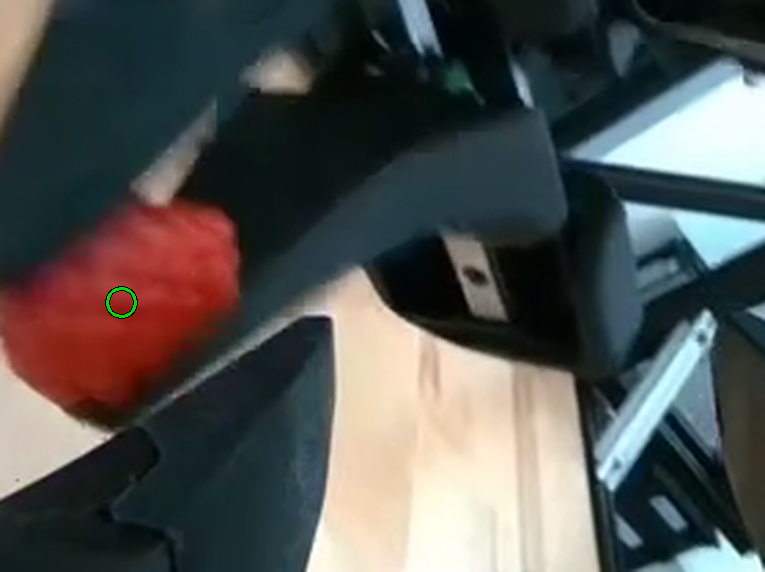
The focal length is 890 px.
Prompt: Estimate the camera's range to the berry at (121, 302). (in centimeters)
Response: It's about 10.1 cm away.

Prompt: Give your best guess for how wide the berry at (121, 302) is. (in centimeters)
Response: roughly 1.9 cm

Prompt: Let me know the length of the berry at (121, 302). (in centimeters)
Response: Roughly 2.9 cm at its longest.

